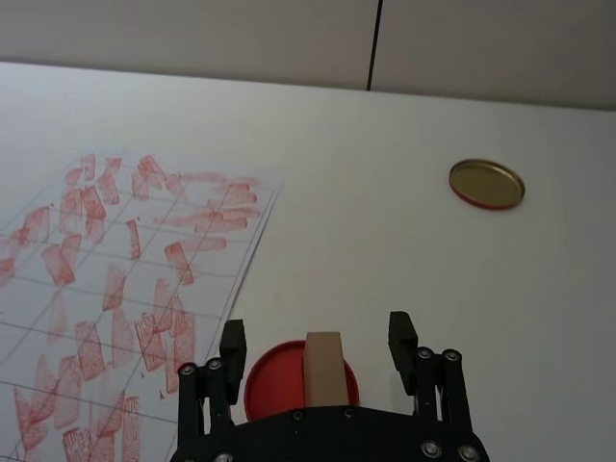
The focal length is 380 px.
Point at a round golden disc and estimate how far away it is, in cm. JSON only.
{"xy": [488, 185], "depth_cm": 32.9}
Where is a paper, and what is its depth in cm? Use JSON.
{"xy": [125, 259], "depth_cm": 28.2}
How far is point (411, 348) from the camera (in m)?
0.154
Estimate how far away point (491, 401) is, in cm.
22.1
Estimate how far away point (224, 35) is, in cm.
42.7
